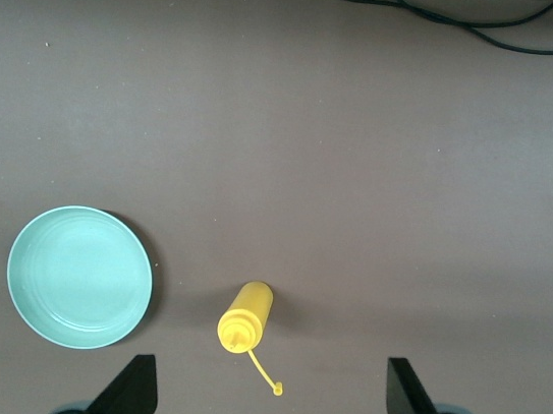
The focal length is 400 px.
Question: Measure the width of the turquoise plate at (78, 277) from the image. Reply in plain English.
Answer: Width-wise, the turquoise plate at (78, 277) comes in at 19.7 cm.

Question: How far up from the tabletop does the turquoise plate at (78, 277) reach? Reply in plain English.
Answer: In this pose, the height of the turquoise plate at (78, 277) is 2.1 cm.

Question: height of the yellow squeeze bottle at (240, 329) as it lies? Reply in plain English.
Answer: The yellow squeeze bottle at (240, 329) stands 15.5 cm high.

